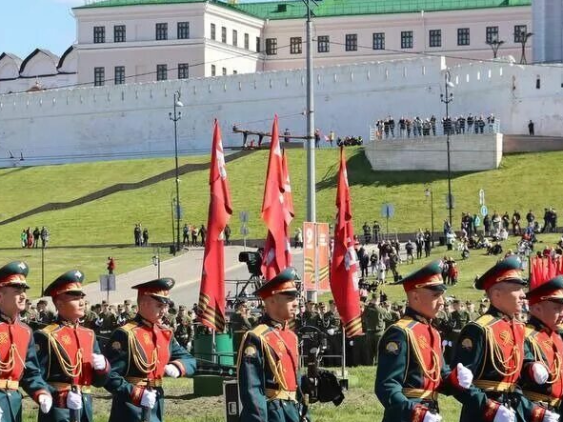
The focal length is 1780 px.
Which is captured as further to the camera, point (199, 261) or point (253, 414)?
point (199, 261)

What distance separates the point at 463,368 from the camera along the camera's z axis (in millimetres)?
9677

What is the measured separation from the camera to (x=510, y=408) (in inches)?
394

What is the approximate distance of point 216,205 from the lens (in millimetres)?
24581

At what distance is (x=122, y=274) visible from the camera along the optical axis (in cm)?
5422

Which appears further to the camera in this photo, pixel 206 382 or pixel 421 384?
pixel 206 382

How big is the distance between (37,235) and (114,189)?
12903 millimetres

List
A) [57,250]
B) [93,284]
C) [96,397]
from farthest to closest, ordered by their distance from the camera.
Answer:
[57,250] → [93,284] → [96,397]

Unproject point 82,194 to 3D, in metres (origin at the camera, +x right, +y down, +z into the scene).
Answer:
(-8.75, -0.71, 78.07)

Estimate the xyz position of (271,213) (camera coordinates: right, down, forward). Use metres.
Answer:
(-0.14, 0.04, 25.77)

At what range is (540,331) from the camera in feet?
34.3

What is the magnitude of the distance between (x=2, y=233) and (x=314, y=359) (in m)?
47.3

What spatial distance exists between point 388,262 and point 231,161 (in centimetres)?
3043

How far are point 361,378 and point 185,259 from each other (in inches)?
1228

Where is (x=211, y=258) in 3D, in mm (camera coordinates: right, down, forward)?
(-936, 633, 23586)

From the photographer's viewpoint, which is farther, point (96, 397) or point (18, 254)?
point (18, 254)

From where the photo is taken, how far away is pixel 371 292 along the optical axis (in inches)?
1605

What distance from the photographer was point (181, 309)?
36035 millimetres

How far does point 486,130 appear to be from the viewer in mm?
73380

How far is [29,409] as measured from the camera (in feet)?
76.0

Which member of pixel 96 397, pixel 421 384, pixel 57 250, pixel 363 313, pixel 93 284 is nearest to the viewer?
pixel 421 384

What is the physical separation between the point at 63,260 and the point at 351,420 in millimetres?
38088

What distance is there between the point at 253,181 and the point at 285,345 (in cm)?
6062
